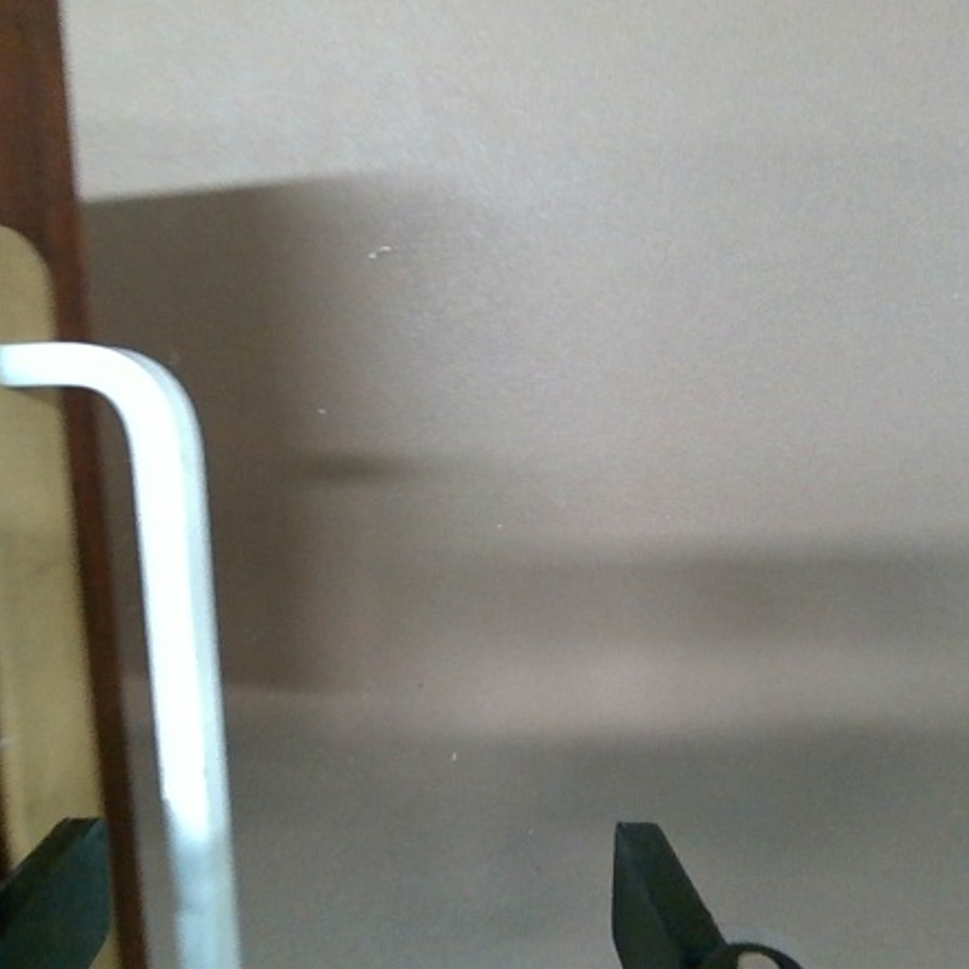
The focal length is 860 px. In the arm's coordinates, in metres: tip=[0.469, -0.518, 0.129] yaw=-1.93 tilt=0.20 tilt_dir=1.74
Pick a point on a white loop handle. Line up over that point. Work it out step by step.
White loop handle: pixel (190, 643)
Going straight down, the gripper lands at: (455, 621)
Offset right in the image: about -0.029 m
Offset up in the image: about 0.040 m (measured in the arm's xy plane; from this camera angle, the point appears below the landing spot)
Image right, in the arm's axes = (cos(yaw), sin(yaw)) = (cos(-1.93), sin(-1.93)) = (-0.352, -0.936)
Image up, in the arm's axes = (-sin(yaw), cos(yaw)) = (0.936, -0.352)
Move = offset right * image right + offset up * image up = -0.029 * (-0.352, -0.936) + 0.040 * (0.936, -0.352) = (0.048, 0.013) m
Target = tip + move = (0.469, -0.518) + (0.048, 0.013) = (0.517, -0.505) m
Distance to move = sqrt(0.048^2 + 0.013^2) = 0.050 m
Lined up before moving (within 0.02 m)? 0.050 >= 0.02, so no
